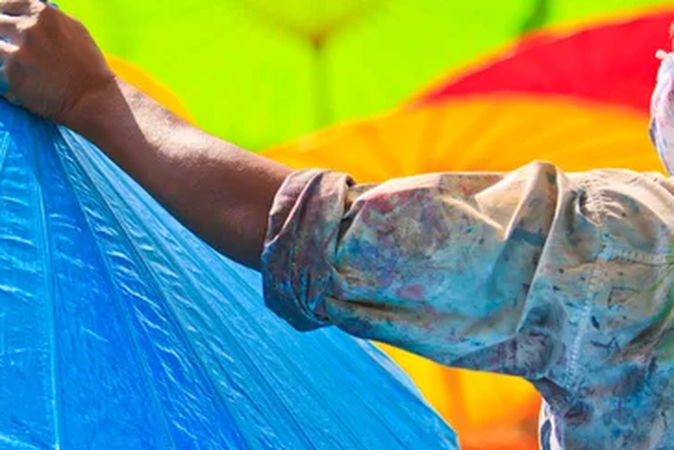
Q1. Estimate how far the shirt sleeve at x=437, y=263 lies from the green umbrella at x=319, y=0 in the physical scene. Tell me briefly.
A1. 3.04 m

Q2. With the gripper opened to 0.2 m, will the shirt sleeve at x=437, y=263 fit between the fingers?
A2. yes

